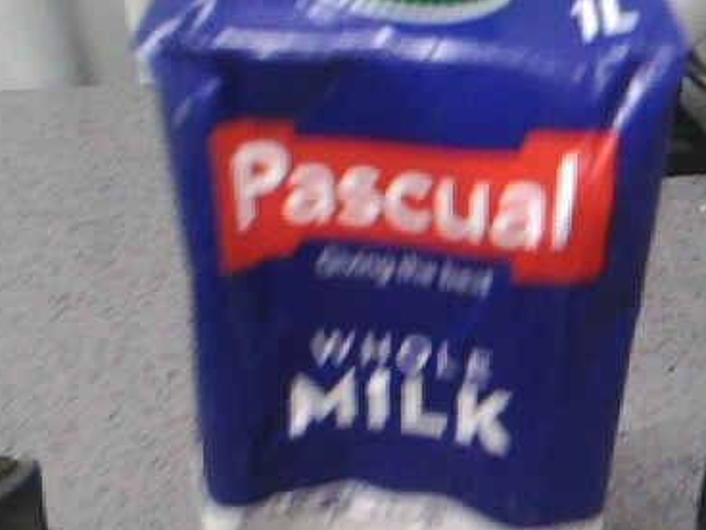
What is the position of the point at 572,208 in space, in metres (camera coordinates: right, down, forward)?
(0.029, -0.007, 0.124)

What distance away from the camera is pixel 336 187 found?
0.13 metres

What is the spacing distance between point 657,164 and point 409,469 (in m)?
0.06

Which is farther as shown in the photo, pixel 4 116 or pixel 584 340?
pixel 4 116

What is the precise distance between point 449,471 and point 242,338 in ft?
0.13

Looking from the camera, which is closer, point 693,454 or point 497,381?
point 497,381

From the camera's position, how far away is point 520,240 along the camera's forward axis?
128mm

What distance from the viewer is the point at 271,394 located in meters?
0.15

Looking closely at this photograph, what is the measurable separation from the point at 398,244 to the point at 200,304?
3.1 centimetres

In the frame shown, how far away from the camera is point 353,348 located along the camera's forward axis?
0.469 feet

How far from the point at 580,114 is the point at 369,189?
3.0cm

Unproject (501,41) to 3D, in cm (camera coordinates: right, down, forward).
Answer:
(1.9, -2.8, 12.1)

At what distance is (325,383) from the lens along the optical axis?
0.482 feet

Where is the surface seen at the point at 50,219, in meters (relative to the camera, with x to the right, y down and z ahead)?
(-0.152, -0.023, 0.480)

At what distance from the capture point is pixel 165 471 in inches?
12.80

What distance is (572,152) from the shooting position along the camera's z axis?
0.397 ft

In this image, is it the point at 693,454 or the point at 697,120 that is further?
the point at 697,120

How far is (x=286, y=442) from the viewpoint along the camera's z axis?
0.499ft

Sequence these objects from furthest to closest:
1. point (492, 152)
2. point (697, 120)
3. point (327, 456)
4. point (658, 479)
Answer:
1. point (697, 120)
2. point (658, 479)
3. point (327, 456)
4. point (492, 152)

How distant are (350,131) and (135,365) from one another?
0.889 feet

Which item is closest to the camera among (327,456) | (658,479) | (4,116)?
(327,456)

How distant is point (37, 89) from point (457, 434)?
0.55 m

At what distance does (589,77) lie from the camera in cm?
11.8
